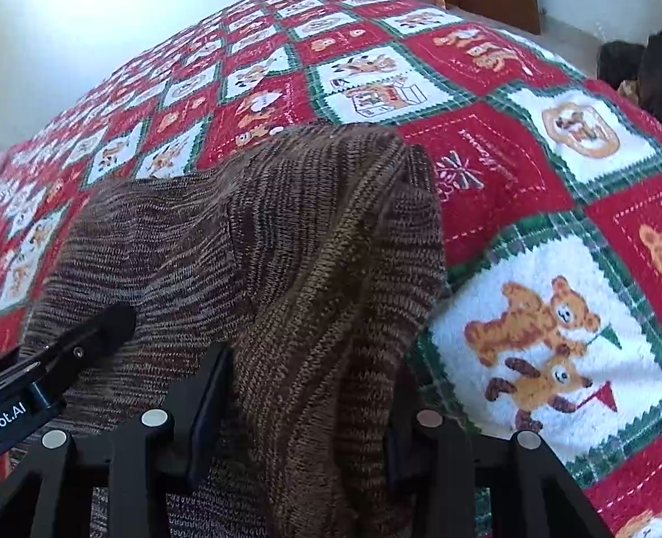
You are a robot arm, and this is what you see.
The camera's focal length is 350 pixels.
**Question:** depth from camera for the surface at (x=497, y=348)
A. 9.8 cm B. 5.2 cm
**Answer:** A

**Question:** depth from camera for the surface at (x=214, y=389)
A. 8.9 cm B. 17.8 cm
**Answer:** A

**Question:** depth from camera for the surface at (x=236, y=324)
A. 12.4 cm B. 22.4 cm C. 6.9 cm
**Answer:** A

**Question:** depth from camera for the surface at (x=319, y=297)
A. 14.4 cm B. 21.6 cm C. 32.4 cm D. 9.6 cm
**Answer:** D

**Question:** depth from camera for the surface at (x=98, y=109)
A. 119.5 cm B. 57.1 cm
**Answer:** B

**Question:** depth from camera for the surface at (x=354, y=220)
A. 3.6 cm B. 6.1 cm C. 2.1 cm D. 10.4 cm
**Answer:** D

